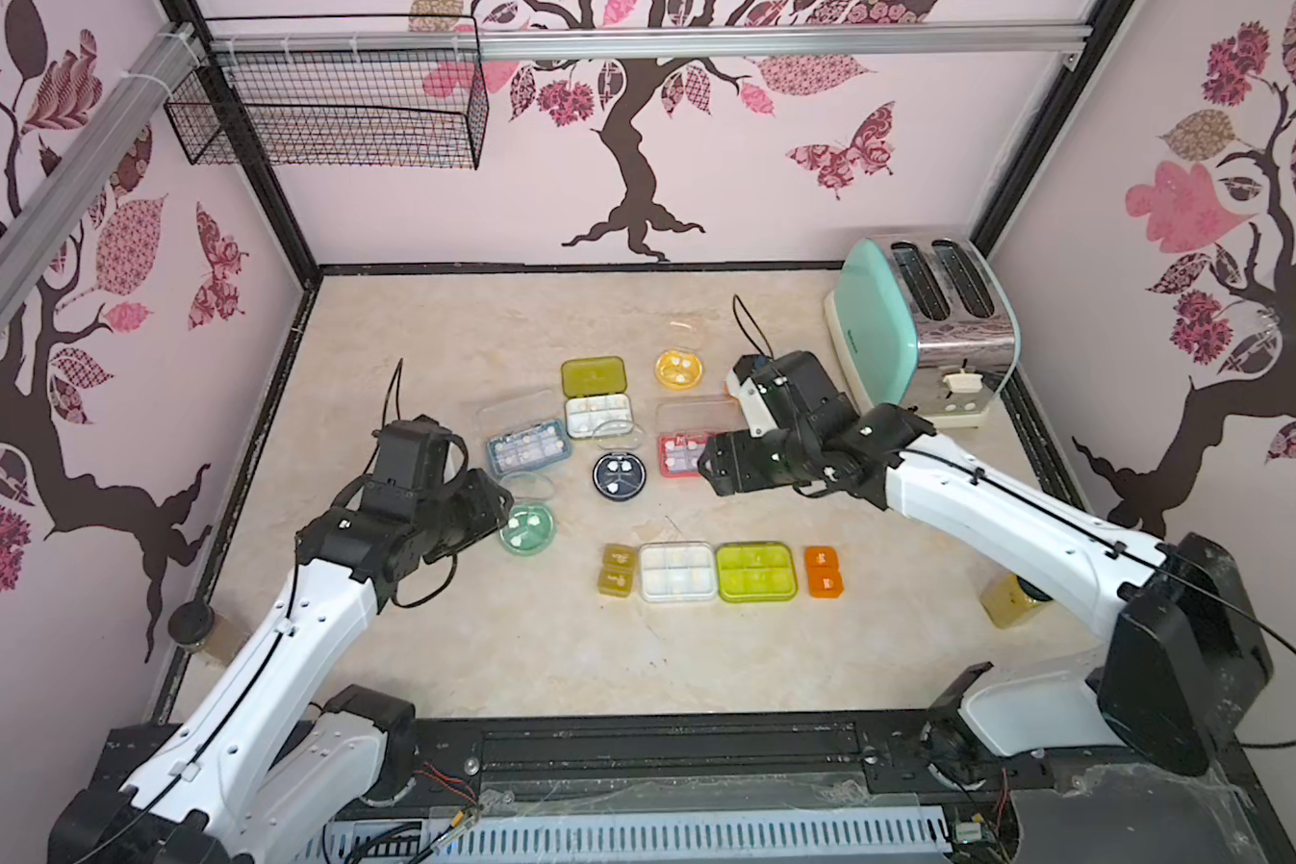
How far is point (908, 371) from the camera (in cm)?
92.5
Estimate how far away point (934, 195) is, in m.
1.203
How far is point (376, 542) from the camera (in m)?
0.555
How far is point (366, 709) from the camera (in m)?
0.656
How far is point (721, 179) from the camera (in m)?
1.169
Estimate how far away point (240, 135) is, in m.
1.029
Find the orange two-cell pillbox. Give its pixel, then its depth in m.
(823, 562), 0.886 m
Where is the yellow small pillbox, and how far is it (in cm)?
(617, 575), 86.3 cm
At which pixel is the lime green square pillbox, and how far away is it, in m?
(749, 572), 0.878 m
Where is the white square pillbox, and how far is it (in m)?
(670, 572), 0.875 m
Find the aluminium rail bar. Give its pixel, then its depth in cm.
(189, 41), 87.4 cm
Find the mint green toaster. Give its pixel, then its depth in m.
(914, 324), 0.912 m
